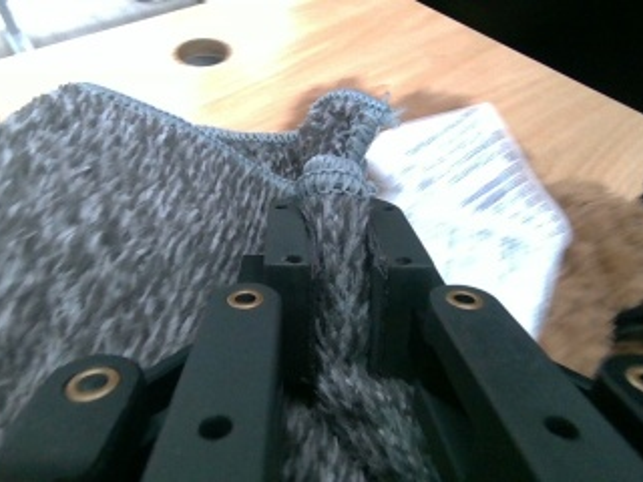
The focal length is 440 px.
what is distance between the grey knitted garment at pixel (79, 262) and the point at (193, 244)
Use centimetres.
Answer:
approximately 3.1 centimetres
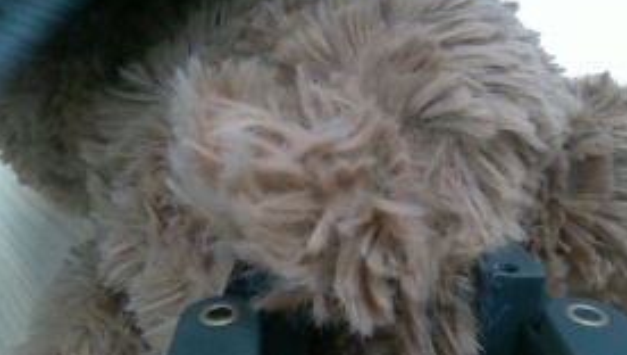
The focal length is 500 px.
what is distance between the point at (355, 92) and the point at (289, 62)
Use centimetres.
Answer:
approximately 1.3 centimetres
